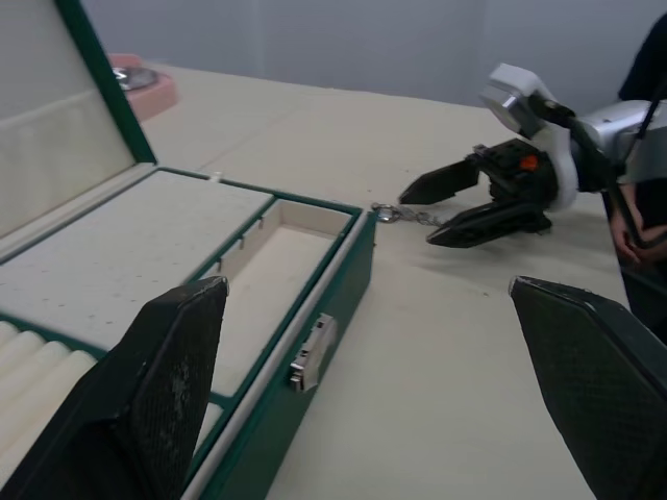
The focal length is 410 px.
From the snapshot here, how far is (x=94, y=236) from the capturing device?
236 millimetres

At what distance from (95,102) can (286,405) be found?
240 mm

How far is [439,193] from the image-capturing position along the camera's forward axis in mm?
364

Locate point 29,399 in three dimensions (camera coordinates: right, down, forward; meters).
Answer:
(-0.117, 0.058, 0.156)

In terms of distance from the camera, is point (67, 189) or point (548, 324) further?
point (67, 189)

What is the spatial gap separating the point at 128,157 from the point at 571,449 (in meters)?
0.31

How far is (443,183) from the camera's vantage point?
358mm

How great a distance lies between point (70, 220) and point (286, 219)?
133mm

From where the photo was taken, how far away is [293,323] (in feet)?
0.61

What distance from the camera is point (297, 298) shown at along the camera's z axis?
20.3cm

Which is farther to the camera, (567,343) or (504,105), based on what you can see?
(504,105)

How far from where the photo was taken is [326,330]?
7.84 inches

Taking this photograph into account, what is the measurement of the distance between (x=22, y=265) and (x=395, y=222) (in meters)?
0.27

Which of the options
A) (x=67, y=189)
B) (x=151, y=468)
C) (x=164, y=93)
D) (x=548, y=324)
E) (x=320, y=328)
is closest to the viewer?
(x=151, y=468)

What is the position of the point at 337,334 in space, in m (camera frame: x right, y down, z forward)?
(0.002, 0.050, 0.239)

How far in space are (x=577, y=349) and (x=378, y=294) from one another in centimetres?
21.3

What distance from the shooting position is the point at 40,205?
0.801 ft

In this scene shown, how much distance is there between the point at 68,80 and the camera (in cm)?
26.0

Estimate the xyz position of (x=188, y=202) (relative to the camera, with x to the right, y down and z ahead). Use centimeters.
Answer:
(-9.7, -3.1, 27.3)

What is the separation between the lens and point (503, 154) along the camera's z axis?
1.024 ft

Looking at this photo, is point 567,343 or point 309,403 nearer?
point 567,343

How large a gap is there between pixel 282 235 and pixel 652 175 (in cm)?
26.8

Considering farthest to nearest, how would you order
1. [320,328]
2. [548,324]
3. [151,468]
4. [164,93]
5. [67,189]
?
1. [164,93]
2. [67,189]
3. [320,328]
4. [548,324]
5. [151,468]
